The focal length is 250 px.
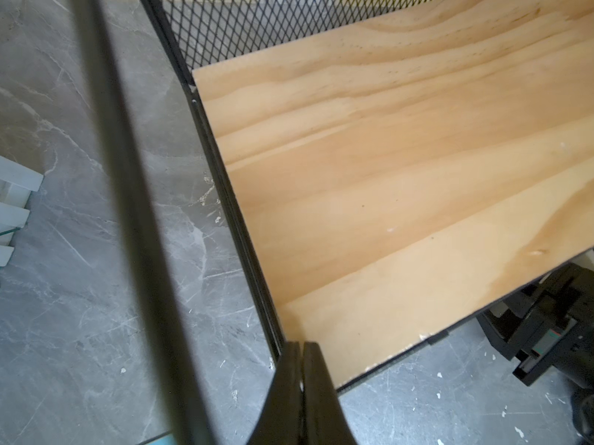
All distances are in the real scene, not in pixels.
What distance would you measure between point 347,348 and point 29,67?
445 mm

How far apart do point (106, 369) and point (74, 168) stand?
200 millimetres

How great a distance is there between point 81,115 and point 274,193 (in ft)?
1.01

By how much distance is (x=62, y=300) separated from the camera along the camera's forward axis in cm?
24.5

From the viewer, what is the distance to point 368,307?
102 mm

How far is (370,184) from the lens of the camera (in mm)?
119

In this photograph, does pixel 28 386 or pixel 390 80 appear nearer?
pixel 390 80

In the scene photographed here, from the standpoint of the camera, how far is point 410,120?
129mm

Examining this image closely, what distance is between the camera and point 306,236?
110 millimetres

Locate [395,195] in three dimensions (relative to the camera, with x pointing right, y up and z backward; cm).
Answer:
(4.6, 1.2, -11.8)

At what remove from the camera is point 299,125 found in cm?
12.6

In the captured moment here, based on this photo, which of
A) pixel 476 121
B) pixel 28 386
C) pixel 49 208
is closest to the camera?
pixel 476 121

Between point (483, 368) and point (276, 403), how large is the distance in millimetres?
296

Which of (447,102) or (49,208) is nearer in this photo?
(447,102)

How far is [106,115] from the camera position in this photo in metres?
0.28

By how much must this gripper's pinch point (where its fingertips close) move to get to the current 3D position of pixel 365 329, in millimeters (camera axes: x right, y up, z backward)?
(27, 9, -3)

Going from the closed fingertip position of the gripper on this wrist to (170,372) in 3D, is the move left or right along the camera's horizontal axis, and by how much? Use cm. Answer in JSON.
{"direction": "left", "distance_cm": 12.1}

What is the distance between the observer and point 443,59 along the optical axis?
0.464 feet

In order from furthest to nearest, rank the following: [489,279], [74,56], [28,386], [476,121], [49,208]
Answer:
[74,56], [49,208], [28,386], [476,121], [489,279]

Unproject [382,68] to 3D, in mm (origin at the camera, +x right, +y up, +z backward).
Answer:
(48, 81, -137)

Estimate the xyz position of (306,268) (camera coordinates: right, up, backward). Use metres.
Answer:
(0.004, -0.018, -0.106)

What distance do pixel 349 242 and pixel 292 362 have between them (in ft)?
0.17

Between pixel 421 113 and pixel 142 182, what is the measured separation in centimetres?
27.7

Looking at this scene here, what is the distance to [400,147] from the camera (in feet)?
0.41

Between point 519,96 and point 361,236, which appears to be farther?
point 519,96

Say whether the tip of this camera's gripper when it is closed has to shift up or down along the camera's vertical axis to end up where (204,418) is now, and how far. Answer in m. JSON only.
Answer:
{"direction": "down", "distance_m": 0.124}

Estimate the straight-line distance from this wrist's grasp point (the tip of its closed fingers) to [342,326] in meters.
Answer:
0.02
